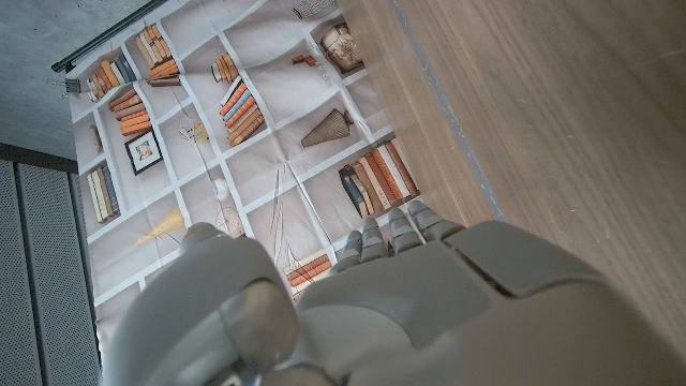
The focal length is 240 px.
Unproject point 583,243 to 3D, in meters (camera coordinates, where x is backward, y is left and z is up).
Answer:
(-0.175, -0.180, -0.030)

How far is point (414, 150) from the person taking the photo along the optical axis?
46.8 cm

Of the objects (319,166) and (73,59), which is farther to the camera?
(73,59)

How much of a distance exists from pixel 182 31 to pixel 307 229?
69.3cm

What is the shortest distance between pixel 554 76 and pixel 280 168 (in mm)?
518

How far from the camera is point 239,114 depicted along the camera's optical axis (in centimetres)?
64.1

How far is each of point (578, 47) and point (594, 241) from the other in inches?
4.68

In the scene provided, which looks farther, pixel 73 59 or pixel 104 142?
pixel 73 59

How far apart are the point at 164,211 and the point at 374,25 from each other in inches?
24.98

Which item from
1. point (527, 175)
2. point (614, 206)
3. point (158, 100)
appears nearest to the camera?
point (614, 206)

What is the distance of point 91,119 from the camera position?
28.74 inches

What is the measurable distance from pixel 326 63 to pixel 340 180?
0.286 metres

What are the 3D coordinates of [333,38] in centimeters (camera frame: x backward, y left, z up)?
(-62.2, 1.0, 38.7)

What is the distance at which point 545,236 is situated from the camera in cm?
21.1

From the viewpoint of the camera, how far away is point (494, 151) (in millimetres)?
234

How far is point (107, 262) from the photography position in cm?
62.3

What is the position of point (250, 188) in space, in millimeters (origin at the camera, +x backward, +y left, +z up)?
(-591, 217, 26)

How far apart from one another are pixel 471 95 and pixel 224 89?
2.060 feet

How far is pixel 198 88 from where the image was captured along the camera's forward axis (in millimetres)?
664

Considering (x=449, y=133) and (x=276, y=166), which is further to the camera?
(x=276, y=166)

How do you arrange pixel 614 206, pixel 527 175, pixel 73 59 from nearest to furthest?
pixel 614 206 → pixel 527 175 → pixel 73 59

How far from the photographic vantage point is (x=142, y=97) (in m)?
0.703

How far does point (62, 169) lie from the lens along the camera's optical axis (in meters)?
1.251
